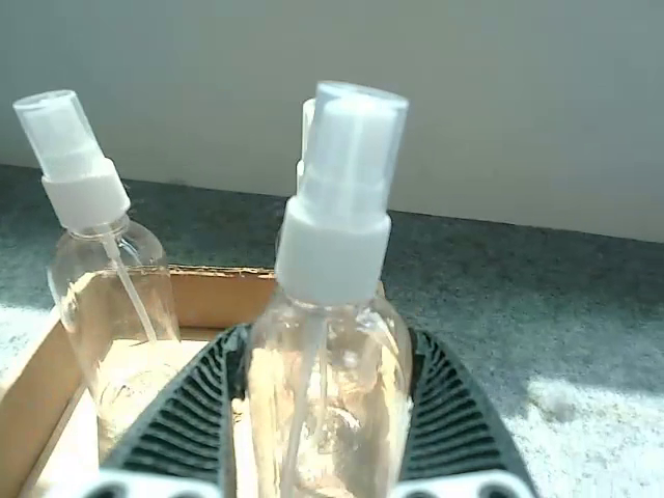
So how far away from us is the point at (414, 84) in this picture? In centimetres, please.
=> 32cm
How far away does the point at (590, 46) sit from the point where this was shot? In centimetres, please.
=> 30cm
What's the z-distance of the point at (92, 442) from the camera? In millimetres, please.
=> 205mm
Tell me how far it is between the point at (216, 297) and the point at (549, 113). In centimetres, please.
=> 25cm
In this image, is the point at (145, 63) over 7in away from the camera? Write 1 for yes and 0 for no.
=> 1
